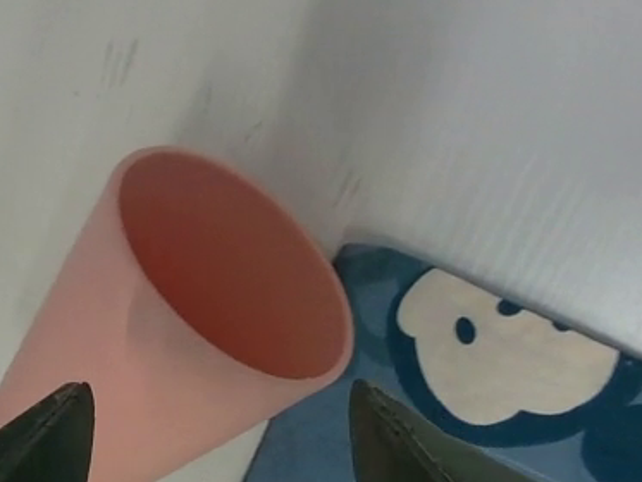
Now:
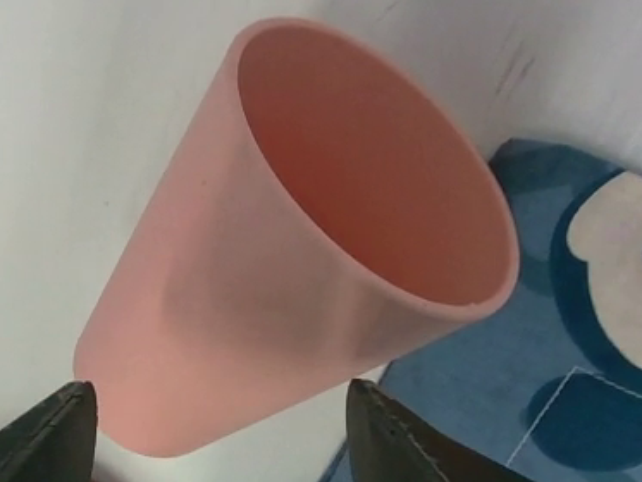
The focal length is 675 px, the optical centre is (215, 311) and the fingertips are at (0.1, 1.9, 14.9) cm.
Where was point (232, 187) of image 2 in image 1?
[117, 290]
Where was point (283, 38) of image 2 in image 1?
[159, 164]
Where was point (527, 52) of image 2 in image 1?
[354, 176]
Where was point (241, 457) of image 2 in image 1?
out of view
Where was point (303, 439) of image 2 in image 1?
out of view
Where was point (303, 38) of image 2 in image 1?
[176, 164]
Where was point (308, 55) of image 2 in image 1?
[180, 178]
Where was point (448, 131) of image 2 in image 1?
[298, 237]
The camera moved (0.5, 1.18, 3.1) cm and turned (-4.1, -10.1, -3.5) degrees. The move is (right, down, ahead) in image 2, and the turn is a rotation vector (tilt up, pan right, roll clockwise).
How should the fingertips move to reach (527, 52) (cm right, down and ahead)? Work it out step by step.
Same point in image 1: (354, 176)
Lens distortion: small
Corrected for the turn = (354, 176) rotated by (4.1, 10.1, 3.5) degrees = (498, 129)
Parallax in y = 129 - 52 = 77 px
Pixels from centre = 129 - 311 = -182 px
Depth = (focal length * move down - pixels from centre * move ahead) / parallax = (675 * 1.18 - (-182) * 3.1) / 77 = (796.5 - (-564.2)) / 77 = 1360.7 / 77 = 17.7 cm
Right of the camera ≈ 8.3 cm
Down from the camera ≈ -6.9 cm
From the fingertips = (right, down, depth) - fingertips = (8.3, -6.9, 17.7) - (0.1, 1.9, 14.9) = (8.2, -8.8, 2.8) cm
Between the fingers? no
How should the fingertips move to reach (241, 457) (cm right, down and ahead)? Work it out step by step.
Same point in image 1: out of view, so can't triangulate
Depth ≈ 27.6 cm
Right of the camera = (x - centre x) * depth / focal length = (241 - 215) * 27.6 / 675 = 1.1 cm
Down from the camera = (y - centre y) * depth / focal length = (457 - 311) * 27.6 / 675 = 6.0 cm
From the fingertips = (right, down, depth) - fingertips = (1.1, 6.0, 27.6) - (0.1, 1.9, 14.9) = (1.0, 4.1, 12.7) cm
Between the fingers? no
